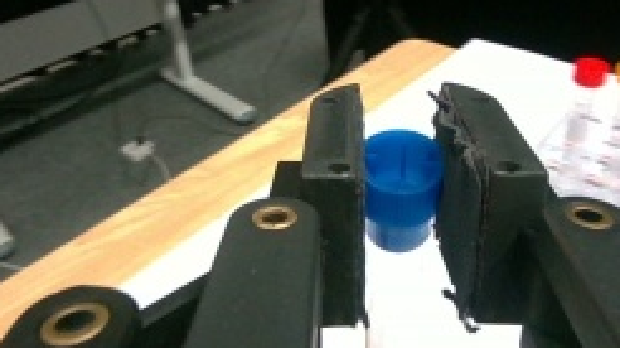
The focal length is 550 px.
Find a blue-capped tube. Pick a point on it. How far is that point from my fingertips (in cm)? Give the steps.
Where the fingertips would meet: at (398, 145), depth ≈ 11.2 cm
Blue-capped tube: at (401, 187), depth ≈ 9.0 cm
Forward = object depth - fingertip depth = 9.0 - 11.2 = -2.2 cm
Right of the fingertips ≈ -0.2 cm
Down from the fingertips ≈ 0.6 cm
Total distance = √(forward² + right² + down²) = √((-2.2)² + (-0.2)² + 0.6²) = 2.3 cm
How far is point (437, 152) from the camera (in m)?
0.09
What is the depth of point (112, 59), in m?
2.10
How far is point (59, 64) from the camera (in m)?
2.02
